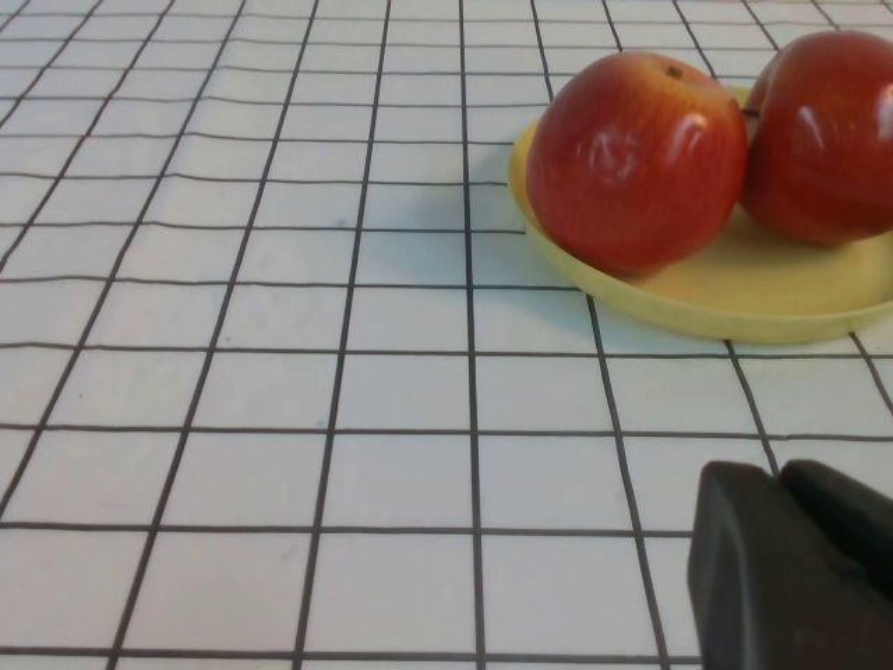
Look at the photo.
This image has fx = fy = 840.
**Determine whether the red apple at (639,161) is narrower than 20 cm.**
yes

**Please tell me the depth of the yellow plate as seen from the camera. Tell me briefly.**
The yellow plate is at a depth of 34.0 cm.

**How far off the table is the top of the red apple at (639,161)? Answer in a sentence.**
Measured up from the table, the highest point of the red apple at (639,161) is at 8.2 cm.

